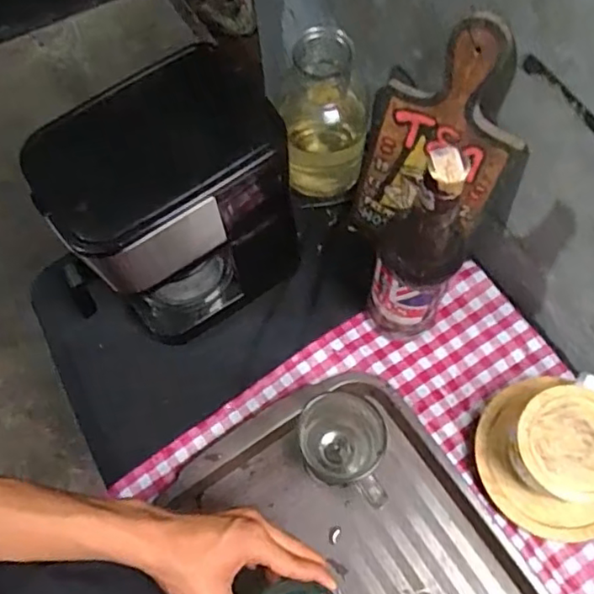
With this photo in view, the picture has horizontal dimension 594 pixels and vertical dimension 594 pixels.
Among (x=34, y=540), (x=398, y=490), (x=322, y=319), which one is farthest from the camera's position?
(x=322, y=319)

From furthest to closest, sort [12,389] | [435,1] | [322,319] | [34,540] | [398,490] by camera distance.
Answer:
[12,389]
[322,319]
[398,490]
[435,1]
[34,540]

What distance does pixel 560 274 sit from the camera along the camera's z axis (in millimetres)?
608

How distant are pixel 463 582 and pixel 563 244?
0.339m

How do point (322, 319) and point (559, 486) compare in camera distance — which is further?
point (322, 319)

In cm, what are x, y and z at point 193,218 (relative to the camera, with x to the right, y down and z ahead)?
(-8.2, -6.2, 47.4)

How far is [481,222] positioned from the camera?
61.6 centimetres

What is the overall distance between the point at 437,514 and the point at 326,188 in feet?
1.254

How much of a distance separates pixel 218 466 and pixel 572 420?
13.42 inches

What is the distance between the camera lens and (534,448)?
1.726 feet

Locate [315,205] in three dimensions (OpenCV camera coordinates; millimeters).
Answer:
(22, -110, 725)

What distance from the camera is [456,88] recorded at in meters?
0.538

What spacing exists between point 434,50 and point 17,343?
111.3cm

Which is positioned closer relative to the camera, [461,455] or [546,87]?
[546,87]

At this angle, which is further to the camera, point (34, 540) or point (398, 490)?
point (398, 490)

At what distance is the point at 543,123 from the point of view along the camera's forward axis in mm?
518

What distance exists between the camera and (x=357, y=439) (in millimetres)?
578

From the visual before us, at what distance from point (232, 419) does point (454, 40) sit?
425mm

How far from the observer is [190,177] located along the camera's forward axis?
0.457 meters

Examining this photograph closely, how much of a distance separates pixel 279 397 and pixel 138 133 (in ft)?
1.015

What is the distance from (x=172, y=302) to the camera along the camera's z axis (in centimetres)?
64.9

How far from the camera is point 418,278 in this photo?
20.43 inches

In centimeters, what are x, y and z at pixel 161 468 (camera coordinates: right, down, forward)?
(-14.0, 17.8, 62.6)
